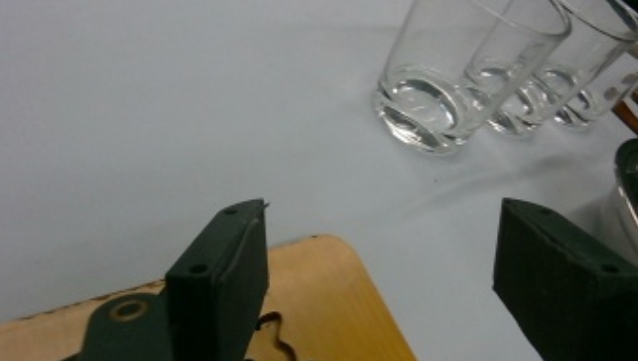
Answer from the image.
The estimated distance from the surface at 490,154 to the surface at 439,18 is 10 centimeters.
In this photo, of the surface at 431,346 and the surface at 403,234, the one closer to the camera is the surface at 431,346.
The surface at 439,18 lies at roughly 18 centimeters from the camera.
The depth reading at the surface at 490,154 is 25 centimeters.
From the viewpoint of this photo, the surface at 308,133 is 21 centimeters away.
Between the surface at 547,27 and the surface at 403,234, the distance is 13 centimeters.
